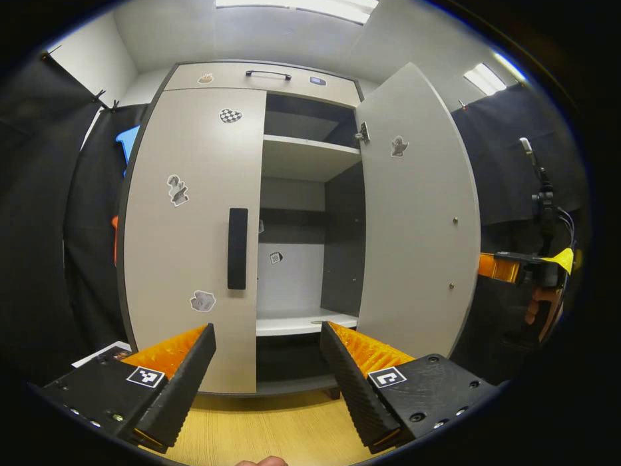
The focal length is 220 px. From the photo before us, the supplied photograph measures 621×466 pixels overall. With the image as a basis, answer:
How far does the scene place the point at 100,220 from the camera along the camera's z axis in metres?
0.526

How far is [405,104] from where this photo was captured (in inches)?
11.77

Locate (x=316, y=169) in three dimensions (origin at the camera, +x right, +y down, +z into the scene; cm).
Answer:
(2.1, -20.2, 57.6)

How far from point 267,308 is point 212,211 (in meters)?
0.489

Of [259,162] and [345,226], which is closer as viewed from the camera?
[259,162]

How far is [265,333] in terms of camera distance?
0.393m

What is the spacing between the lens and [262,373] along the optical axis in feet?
1.549

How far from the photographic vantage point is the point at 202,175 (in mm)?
322

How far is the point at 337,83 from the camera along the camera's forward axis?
45.1cm

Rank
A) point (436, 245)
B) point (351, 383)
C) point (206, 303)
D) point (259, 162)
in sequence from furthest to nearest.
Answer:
point (259, 162), point (206, 303), point (436, 245), point (351, 383)

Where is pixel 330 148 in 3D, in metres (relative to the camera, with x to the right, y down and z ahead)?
(0.049, -0.209, 0.432)

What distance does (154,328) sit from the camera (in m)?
0.271

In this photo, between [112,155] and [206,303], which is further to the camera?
[112,155]

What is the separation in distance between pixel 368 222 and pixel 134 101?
4.157 feet

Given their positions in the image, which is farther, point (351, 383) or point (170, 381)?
point (351, 383)

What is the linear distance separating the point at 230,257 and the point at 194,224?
3.66 inches

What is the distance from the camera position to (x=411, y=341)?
29.6 centimetres

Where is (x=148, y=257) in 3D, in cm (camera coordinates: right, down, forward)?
(-27.0, 4.7, 28.0)

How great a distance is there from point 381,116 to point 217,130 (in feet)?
1.102

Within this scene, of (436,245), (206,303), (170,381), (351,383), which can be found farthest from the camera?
(206,303)

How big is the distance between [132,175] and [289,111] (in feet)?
1.373

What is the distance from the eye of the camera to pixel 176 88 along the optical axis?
11.84 inches

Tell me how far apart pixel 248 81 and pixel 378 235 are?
0.491 meters
